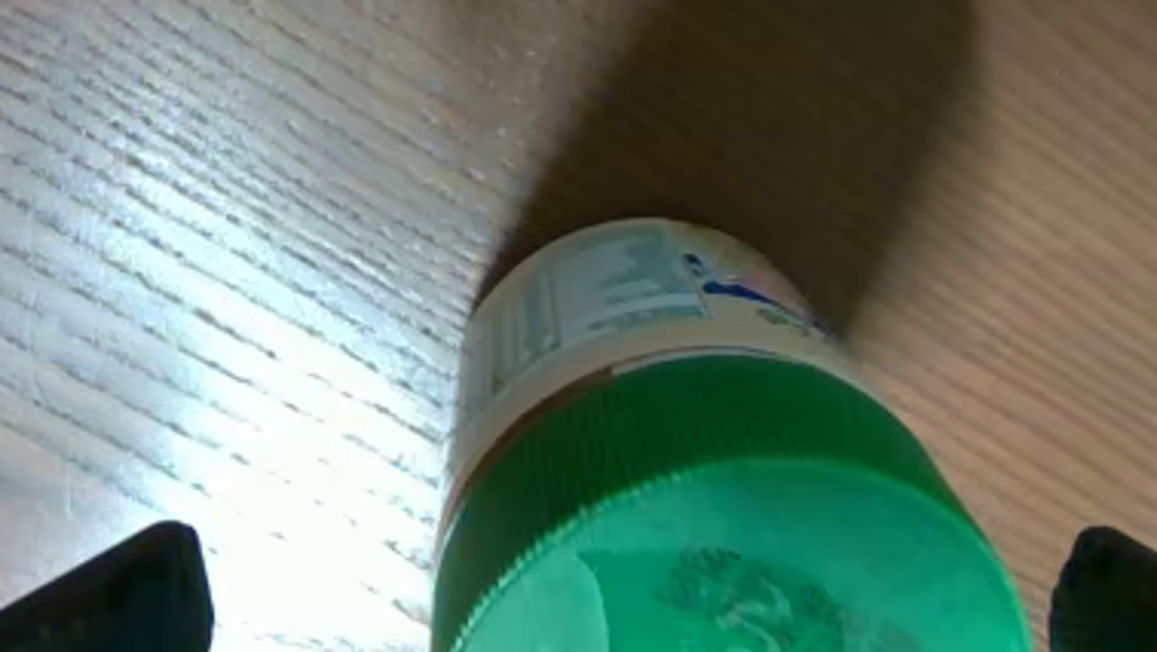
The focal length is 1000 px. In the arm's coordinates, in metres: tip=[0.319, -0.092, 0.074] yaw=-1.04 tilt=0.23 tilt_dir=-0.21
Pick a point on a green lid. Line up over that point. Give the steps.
Green lid: at (730, 607)
Spot straight below the gripper: (613, 574)
Gap right in the image ≈ 0.012 m
Gap up in the image ≈ -0.005 m
Image right, in the arm's axes = (cos(yaw), sin(yaw)) = (cos(-1.04), sin(-1.04)) = (0.506, -0.862)
Image up, in the arm's axes = (-sin(yaw), cos(yaw)) = (0.862, 0.506)
Move = gap right × image right + gap up × image up = 0.012 × (0.506, -0.862) + (-0.005) × (0.862, 0.506) = (0.002, -0.013) m
Goal = tip + move = (0.319, -0.092) + (0.002, -0.013) = (0.321, -0.105) m
Distance to move = √(0.002² + (-0.013)²) = 0.013 m
Already lined up (within 0.02 m)? 0.013 < 0.02, so yes
